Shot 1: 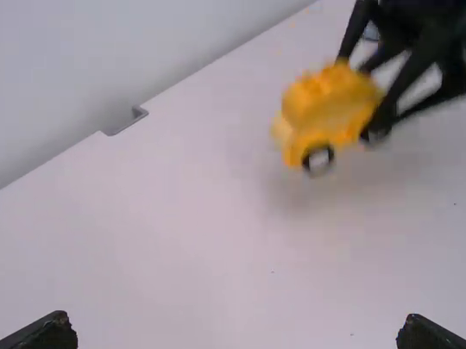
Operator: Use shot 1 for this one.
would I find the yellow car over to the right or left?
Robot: right
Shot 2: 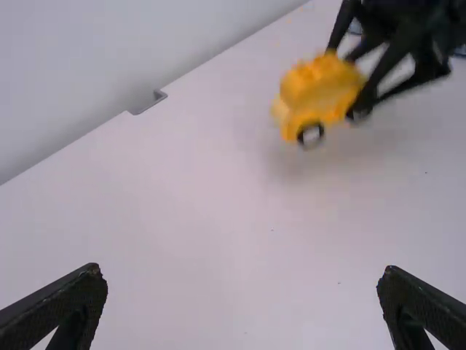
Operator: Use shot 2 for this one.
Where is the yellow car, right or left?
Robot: right
